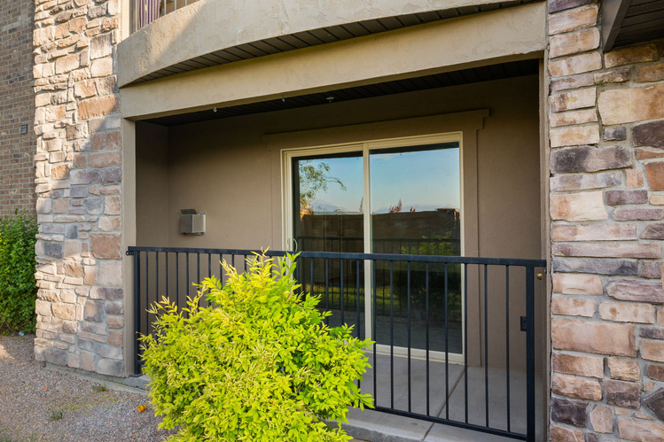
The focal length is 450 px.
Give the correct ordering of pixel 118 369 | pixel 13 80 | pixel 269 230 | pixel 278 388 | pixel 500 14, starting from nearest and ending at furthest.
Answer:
pixel 278 388 < pixel 500 14 < pixel 118 369 < pixel 269 230 < pixel 13 80

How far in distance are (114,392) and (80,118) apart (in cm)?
261

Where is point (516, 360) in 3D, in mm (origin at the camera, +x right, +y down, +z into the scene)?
(1607, 1225, 4126)

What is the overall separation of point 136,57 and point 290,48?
1489 mm

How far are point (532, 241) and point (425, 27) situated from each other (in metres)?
2.14

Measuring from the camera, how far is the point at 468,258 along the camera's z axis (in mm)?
2721

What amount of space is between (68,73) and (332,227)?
10.2ft

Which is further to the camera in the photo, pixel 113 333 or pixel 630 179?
pixel 113 333

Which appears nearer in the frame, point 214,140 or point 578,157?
point 578,157

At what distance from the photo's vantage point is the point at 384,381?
155 inches

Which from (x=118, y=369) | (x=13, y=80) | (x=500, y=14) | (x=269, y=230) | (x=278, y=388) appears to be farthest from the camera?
(x=13, y=80)

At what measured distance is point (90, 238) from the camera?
13.6ft

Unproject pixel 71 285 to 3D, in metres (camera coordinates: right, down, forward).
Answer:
(-2.56, 0.64, 4.23)

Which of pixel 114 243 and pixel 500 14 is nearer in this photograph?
pixel 500 14

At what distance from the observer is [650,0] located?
2020mm

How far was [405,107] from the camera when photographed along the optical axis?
177 inches

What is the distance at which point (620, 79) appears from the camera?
246cm

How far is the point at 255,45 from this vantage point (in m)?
3.29

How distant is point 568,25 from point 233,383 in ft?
8.47

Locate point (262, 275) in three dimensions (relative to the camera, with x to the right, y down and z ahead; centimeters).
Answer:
(-38, 30, 244)

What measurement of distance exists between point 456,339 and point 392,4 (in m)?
3.04

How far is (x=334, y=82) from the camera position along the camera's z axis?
3.20 metres

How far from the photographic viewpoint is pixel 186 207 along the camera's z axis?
5636 millimetres
